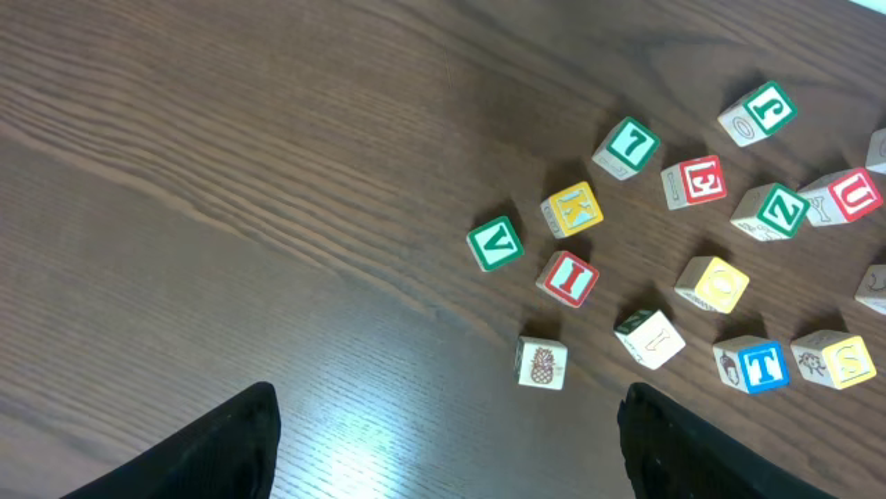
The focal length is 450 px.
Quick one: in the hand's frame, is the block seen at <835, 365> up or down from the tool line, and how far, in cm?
13 cm down
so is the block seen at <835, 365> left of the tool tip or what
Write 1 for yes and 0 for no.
0
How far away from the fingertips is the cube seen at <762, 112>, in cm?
34 cm
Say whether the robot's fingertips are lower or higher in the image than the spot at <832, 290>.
lower
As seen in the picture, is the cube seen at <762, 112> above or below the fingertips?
above
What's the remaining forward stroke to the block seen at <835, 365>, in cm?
17 cm
